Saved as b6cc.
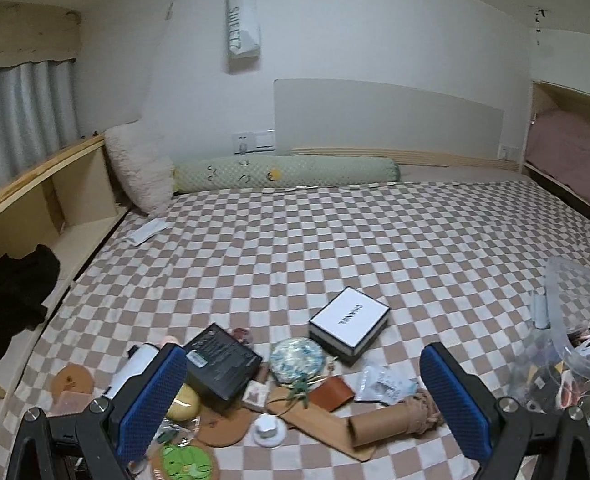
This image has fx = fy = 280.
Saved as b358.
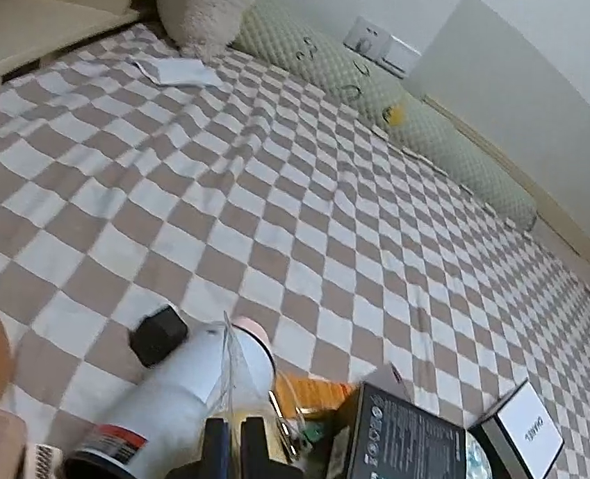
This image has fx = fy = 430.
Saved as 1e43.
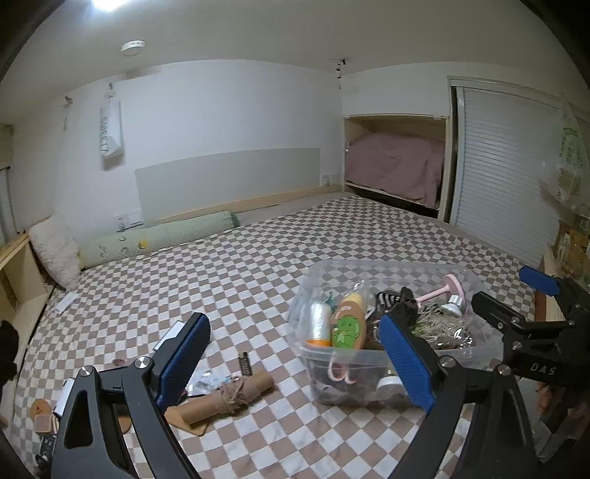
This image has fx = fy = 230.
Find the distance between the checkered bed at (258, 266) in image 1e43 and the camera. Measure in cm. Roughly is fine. Roughly 86 cm
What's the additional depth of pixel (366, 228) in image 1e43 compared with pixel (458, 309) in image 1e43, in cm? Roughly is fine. Roughly 77 cm
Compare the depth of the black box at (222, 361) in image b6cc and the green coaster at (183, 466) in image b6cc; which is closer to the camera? The green coaster
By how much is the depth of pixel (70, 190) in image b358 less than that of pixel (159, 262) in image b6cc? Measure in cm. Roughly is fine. 34 cm
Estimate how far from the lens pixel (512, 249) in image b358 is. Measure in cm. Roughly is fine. Roughly 89 cm
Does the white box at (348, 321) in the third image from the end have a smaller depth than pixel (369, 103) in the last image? Yes
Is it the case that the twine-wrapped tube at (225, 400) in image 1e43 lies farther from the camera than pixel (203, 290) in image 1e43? No
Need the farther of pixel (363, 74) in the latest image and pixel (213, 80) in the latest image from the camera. Pixel (363, 74) in the latest image
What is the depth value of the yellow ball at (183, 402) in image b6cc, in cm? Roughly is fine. Roughly 32 cm
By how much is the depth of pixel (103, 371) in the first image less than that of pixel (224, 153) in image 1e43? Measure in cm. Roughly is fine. 76 cm
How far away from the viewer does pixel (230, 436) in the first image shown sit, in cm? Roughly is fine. Roughly 31 cm
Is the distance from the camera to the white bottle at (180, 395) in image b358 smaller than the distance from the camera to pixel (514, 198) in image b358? Yes
